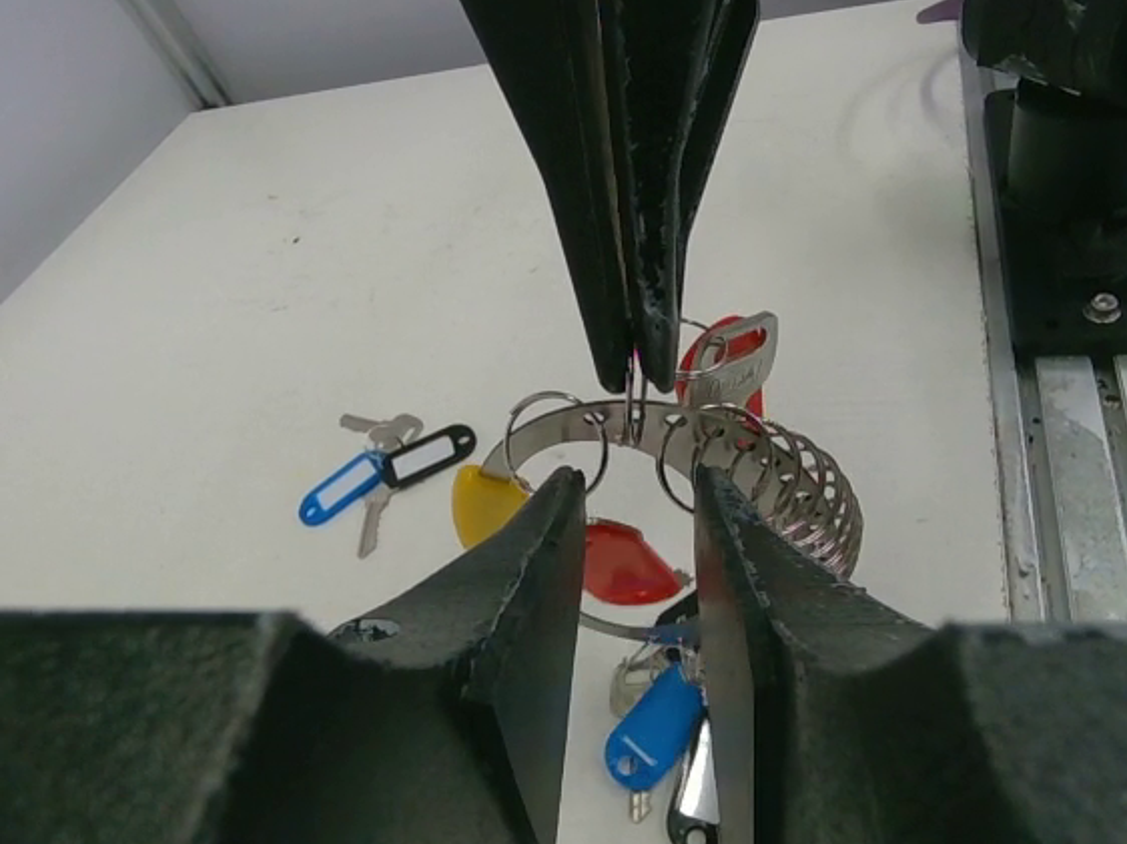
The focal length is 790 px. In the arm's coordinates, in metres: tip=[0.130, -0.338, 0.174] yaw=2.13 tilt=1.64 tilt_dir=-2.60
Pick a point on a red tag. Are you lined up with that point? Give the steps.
Red tag: pixel (750, 341)
Spot straight below the gripper: (643, 484)
Offset right in the picture ≈ 0.024 m
Offset up in the picture ≈ 0.030 m
Picture right, in the arm's axes = (cos(yaw), sin(yaw)) = (cos(2.13), sin(2.13)) = (-0.531, 0.848)
Picture up, in the arm's axes = (-sin(yaw), cos(yaw)) = (-0.848, -0.531)
Move = offset right × picture right + offset up × picture up = 0.024 × (-0.531, 0.848) + 0.030 × (-0.848, -0.531) = (-0.038, 0.004) m
Target = tip + move = (0.130, -0.338) + (-0.038, 0.004) = (0.092, -0.334) m
Distance to move = √((-0.038)² + 0.004²) = 0.038 m
Lined up (within 0.02 m)? 0.038 ≥ 0.02, so no
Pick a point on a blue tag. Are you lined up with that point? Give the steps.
Blue tag: pixel (648, 742)
Spot straight below the gripper: (643, 484)
Offset right in the picture ≈ -0.036 m
Offset up in the picture ≈ 0.005 m, after correcting for the viewing angle (in raw pixels, the point is below the landing spot)
Picture right, in the arm's axes = (cos(yaw), sin(yaw)) = (cos(2.13), sin(2.13)) = (-0.531, 0.848)
Picture up, in the arm's axes = (-sin(yaw), cos(yaw)) = (-0.848, -0.531)
Move = offset right × picture right + offset up × picture up = -0.036 × (-0.531, 0.848) + 0.005 × (-0.848, -0.531) = (0.015, -0.033) m
Target = tip + move = (0.130, -0.338) + (0.015, -0.033) = (0.145, -0.371) m
Distance to move = √(0.015² + (-0.033)²) = 0.036 m
Lined up (within 0.02 m)? 0.036 ≥ 0.02, so no
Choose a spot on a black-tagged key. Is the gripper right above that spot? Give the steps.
Black-tagged key: pixel (444, 450)
Spot straight below the gripper: (643, 484)
Offset right in the picture ≈ -0.139 m
Offset up in the picture ≈ 0.148 m
Picture right, in the arm's axes = (cos(yaw), sin(yaw)) = (cos(2.13), sin(2.13)) = (-0.531, 0.848)
Picture up, in the arm's axes = (-sin(yaw), cos(yaw)) = (-0.848, -0.531)
Move = offset right × picture right + offset up × picture up = -0.139 × (-0.531, 0.848) + 0.148 × (-0.848, -0.531) = (-0.052, -0.196) m
Target = tip + move = (0.130, -0.338) + (-0.052, -0.196) = (0.078, -0.534) m
Distance to move = √((-0.052)² + (-0.196)²) = 0.203 m
Lined up (within 0.02 m)? 0.203 ≥ 0.02, so no
